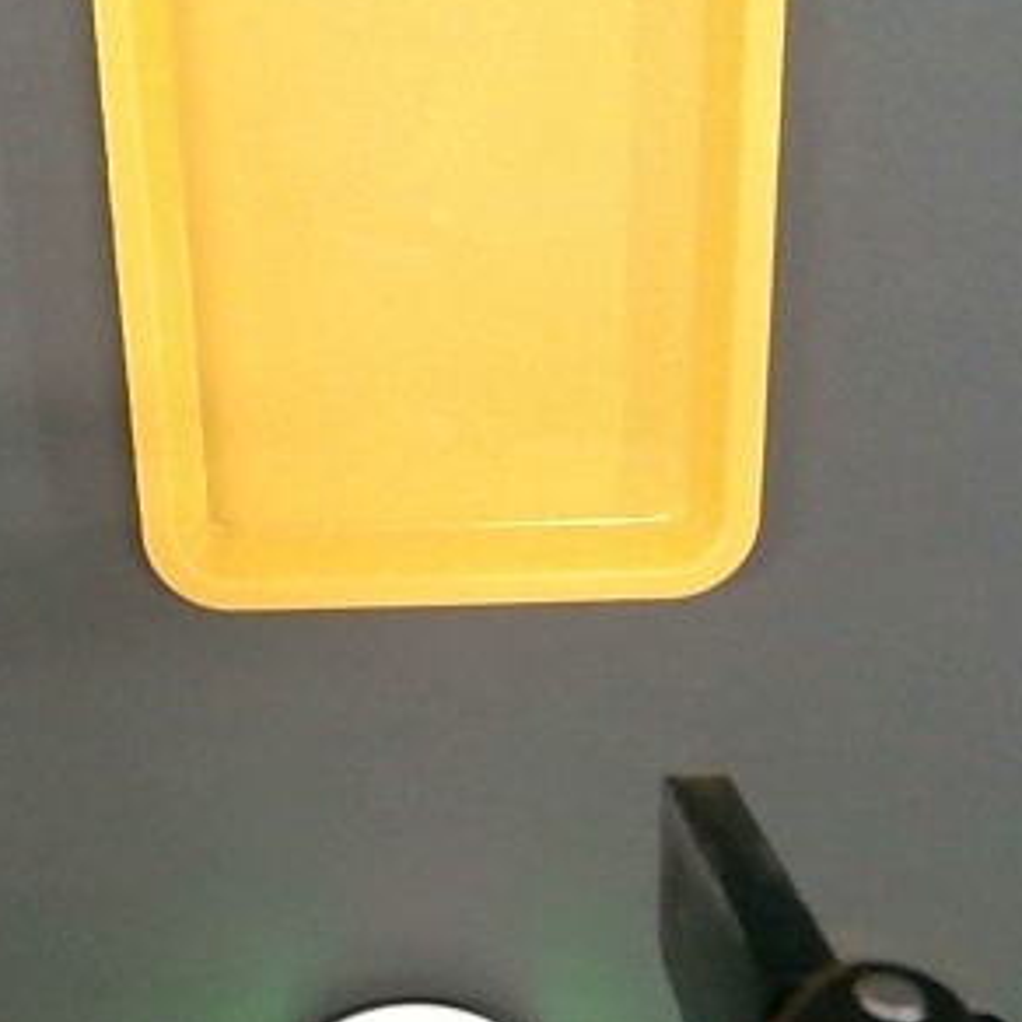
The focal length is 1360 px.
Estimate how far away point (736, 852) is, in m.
0.128
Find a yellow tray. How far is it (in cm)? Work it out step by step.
Location: (432, 187)
Opposite edges: (108, 208), (777, 187)
Apparent size = √((777 - 108)² + (208 - 187)²) = 669 px
Real size ≈ 26.8 cm
Distance = focal length · real size / apparent size = 1360 · 26.8 / 669 = 54.5 cm
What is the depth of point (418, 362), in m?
0.590
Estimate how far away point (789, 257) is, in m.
0.574
